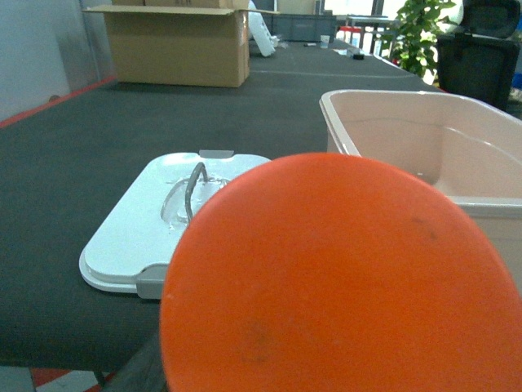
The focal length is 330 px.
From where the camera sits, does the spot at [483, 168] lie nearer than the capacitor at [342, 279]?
nope
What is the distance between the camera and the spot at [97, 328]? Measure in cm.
33.4
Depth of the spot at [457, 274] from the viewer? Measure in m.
0.066
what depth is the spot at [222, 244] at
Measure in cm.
7.1
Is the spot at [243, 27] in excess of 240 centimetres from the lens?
nope
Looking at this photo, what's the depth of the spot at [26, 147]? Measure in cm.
68.8
